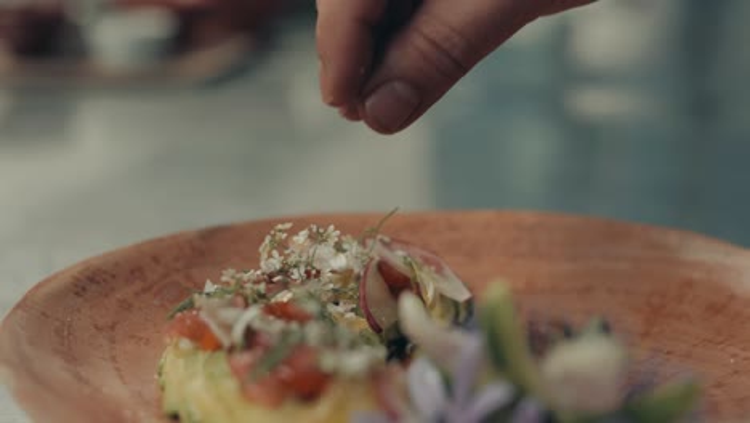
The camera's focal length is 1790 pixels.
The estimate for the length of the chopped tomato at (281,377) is 0.021 metres.
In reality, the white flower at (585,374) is 0.015 metres wide.
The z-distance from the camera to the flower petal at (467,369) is 0.342 metres.
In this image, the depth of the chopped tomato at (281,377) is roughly 0.391 metres.
